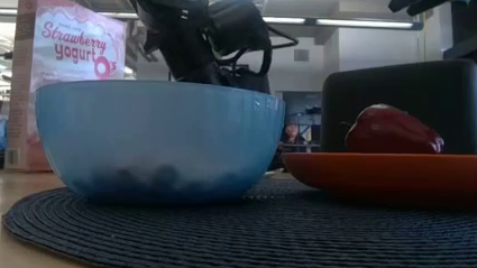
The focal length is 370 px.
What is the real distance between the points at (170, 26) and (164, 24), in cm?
1.4
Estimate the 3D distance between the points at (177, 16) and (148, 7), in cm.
3.6
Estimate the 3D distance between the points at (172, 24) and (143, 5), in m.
0.044
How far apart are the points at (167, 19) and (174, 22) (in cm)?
2.4
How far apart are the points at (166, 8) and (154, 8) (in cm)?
1.5
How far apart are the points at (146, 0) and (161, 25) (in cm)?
3.5
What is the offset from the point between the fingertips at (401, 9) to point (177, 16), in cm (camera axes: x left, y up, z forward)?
26.2, -0.3, 1.9
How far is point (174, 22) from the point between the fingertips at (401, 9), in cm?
27.1
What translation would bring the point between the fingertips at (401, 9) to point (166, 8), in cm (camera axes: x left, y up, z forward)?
27.3, 0.3, 0.4
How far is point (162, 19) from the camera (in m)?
0.433
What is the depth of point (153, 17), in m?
0.429
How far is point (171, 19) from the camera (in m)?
0.438
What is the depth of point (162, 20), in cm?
43.4
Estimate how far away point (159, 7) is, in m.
0.427
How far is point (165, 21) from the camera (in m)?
0.440
